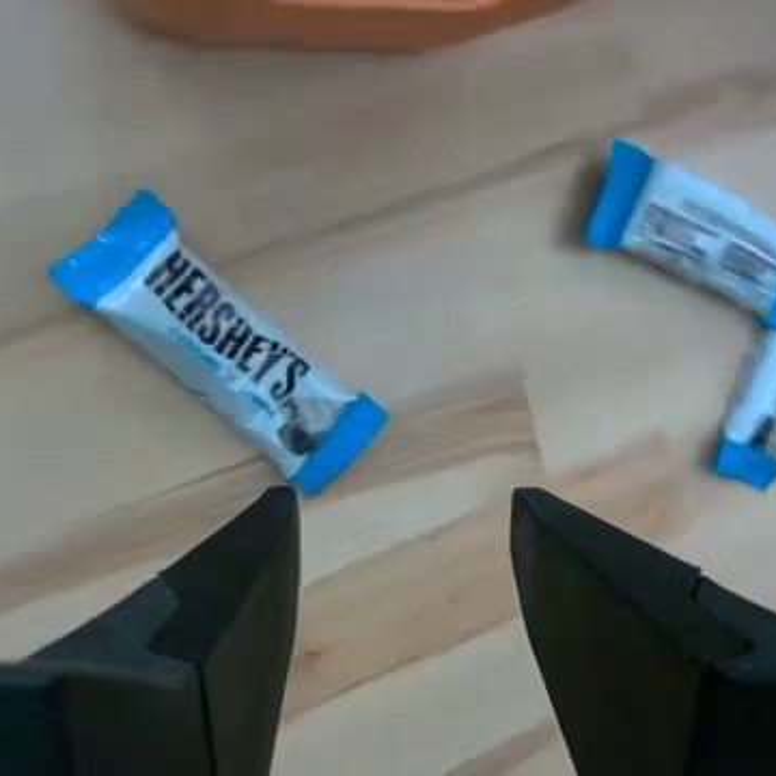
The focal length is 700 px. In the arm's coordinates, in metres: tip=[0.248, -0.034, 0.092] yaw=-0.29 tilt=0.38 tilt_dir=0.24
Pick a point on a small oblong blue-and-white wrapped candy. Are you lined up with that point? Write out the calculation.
Small oblong blue-and-white wrapped candy: at (218, 341)
Going straight down, the gripper lands at: (275, 414)
Error right in the image ≈ -0.016 m
Error up in the image ≈ 0.021 m
Image right, in the arm's axes = (cos(yaw), sin(yaw)) = (cos(-0.29), sin(-0.29)) = (0.958, -0.286)
Image up, in the arm's axes = (-sin(yaw), cos(yaw)) = (0.286, 0.958)
Move = error right · image right + error up · image up = -0.016 · (0.958, -0.286) + 0.021 · (0.286, 0.958) = (-0.009, 0.025) m
Target = tip + move = (0.248, -0.034) + (-0.009, 0.025) = (0.239, -0.009) m
Length of the move = √((-0.009)² + 0.025²) = 0.027 m
Lined up (within 0.02 m)? 0.027 ≥ 0.02, so no
